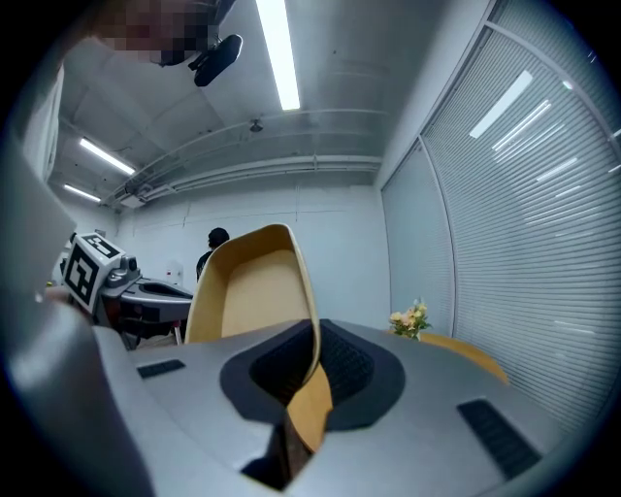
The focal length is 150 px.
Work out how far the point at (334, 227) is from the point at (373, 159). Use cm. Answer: Approximately 120.4 cm.
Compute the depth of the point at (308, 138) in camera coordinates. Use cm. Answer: Approximately 229.2 cm.
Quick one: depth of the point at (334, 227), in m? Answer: Approximately 2.318 m.
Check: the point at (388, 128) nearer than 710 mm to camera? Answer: No.
